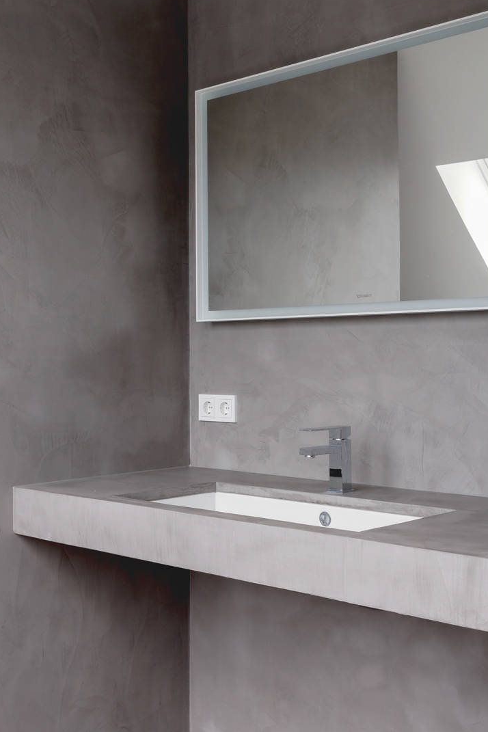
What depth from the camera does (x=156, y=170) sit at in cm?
250

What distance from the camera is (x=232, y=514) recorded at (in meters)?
1.71

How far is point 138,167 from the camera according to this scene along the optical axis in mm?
2445

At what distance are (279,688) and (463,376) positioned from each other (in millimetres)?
1003

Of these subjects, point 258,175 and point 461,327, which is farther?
point 258,175

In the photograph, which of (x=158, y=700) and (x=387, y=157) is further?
(x=158, y=700)

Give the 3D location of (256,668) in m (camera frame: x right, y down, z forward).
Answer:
(0.03, 0.84, 2.41)

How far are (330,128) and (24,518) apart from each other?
4.10ft

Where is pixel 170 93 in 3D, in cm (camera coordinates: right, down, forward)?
(-22, -81, 254)

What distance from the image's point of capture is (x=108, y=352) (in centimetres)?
237

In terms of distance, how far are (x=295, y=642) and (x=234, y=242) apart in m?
1.11

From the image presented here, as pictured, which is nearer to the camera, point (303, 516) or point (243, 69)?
point (303, 516)

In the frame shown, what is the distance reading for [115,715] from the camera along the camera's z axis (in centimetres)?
237

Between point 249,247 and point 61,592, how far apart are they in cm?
106

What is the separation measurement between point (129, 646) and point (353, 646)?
0.64 m

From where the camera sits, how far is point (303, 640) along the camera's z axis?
2303 millimetres

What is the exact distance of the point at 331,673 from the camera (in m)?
2.24

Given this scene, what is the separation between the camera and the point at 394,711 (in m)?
2.11

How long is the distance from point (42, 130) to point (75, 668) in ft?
4.62

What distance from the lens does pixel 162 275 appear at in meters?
2.53

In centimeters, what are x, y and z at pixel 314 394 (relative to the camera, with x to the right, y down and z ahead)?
(19, 7, 230)
